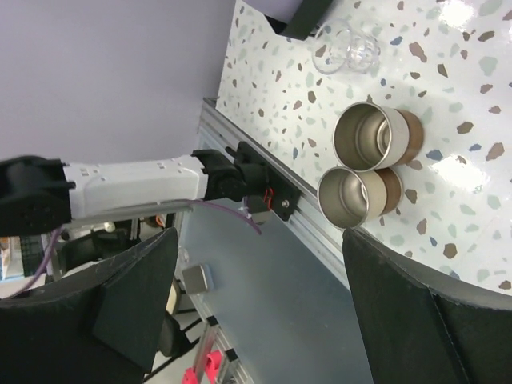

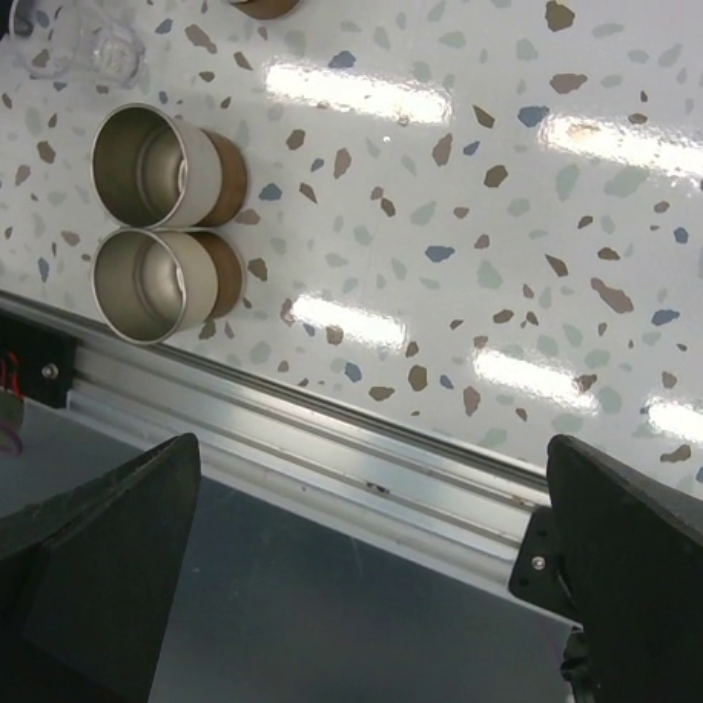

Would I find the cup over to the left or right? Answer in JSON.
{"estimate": "left"}

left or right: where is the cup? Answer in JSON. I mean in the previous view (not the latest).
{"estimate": "right"}

